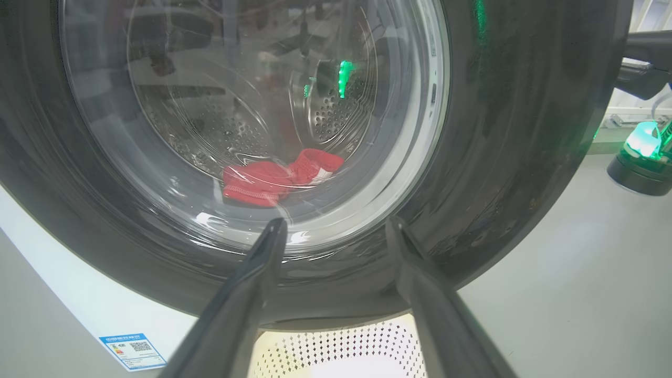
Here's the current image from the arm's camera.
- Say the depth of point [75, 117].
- 8.6 inches.
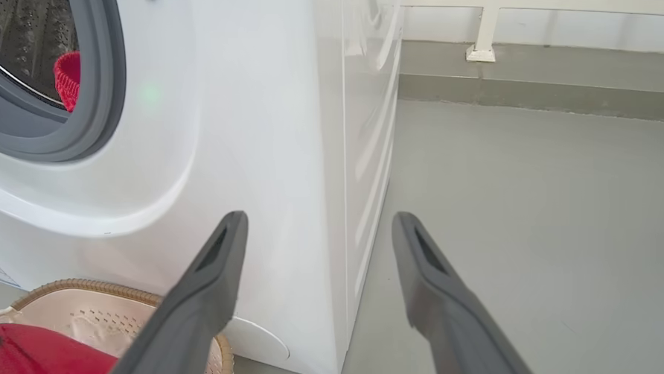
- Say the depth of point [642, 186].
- 27.3 inches.
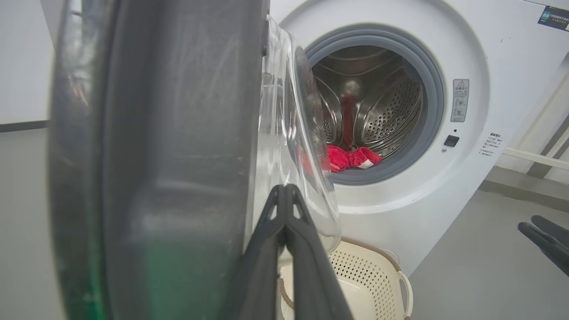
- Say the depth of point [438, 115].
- 16.4 inches.
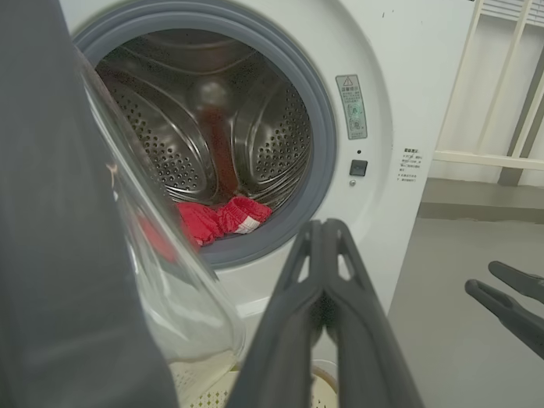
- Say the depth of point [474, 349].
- 32.9 inches.
